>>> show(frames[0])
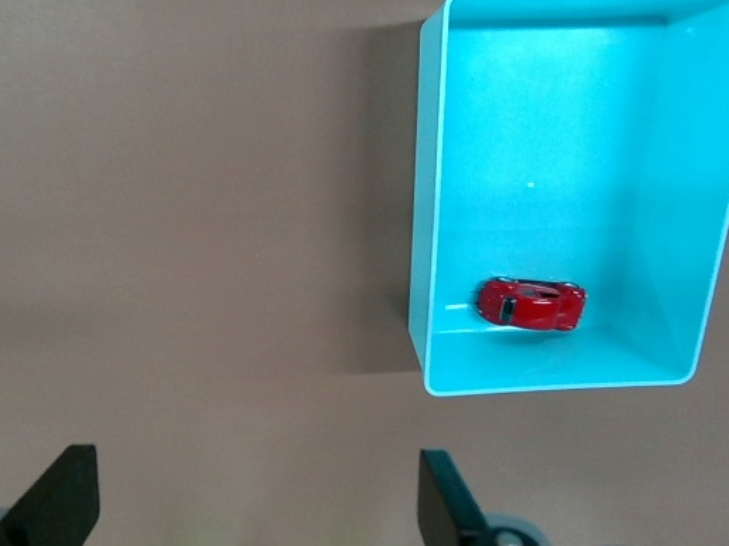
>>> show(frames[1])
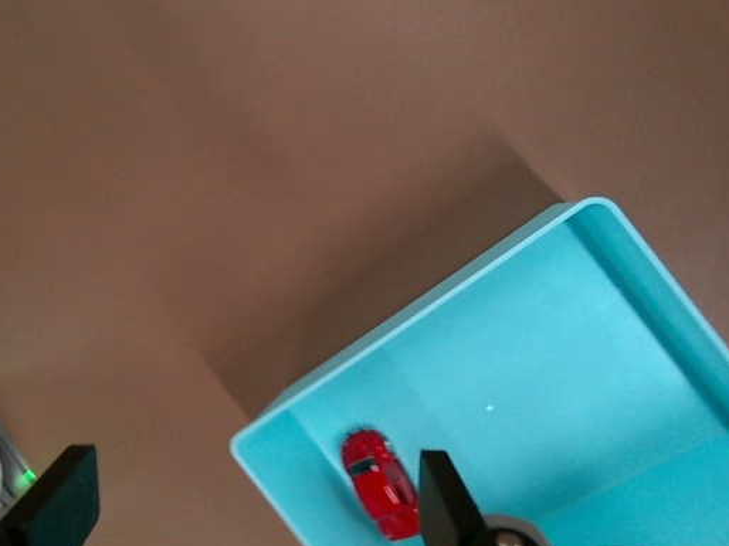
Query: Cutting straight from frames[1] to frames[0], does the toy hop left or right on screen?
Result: right
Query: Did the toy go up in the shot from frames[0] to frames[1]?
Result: no
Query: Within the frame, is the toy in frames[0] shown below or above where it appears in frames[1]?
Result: above
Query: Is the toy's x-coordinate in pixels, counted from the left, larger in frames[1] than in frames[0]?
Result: no
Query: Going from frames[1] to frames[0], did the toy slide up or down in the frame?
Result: up
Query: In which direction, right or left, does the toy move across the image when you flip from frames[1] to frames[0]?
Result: right
